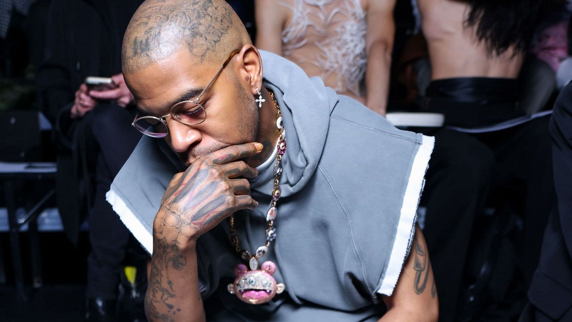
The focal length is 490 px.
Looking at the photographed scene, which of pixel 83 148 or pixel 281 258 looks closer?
pixel 281 258

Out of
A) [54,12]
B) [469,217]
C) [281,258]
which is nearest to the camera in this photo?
[281,258]

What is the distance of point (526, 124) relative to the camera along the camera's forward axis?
2.03 meters

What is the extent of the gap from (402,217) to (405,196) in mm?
47

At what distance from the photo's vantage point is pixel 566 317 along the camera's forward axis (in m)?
1.20

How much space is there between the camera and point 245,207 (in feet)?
3.42

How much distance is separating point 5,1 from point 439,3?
254 cm

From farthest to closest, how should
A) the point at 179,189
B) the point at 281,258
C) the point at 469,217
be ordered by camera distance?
the point at 469,217 > the point at 281,258 > the point at 179,189

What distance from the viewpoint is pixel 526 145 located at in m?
1.99

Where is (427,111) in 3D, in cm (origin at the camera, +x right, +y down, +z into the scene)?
(67, -23, 229)

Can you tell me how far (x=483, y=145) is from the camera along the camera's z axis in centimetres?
193

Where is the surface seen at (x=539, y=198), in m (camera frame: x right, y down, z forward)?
(0.97, 0.14, 1.86)

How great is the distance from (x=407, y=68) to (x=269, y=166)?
175 cm

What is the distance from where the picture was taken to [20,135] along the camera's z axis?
2.40 metres

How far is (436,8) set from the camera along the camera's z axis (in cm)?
229

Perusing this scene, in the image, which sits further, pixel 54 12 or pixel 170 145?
pixel 54 12

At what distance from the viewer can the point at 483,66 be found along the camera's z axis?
2.24 meters

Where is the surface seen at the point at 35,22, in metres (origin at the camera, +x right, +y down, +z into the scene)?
(-1.54, -0.85, 3.00)

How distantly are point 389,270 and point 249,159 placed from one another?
40 cm

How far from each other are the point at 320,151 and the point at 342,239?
22 cm

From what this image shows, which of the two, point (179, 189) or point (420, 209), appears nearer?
point (179, 189)

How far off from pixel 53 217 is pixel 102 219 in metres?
0.83

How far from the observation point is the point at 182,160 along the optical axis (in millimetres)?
1077
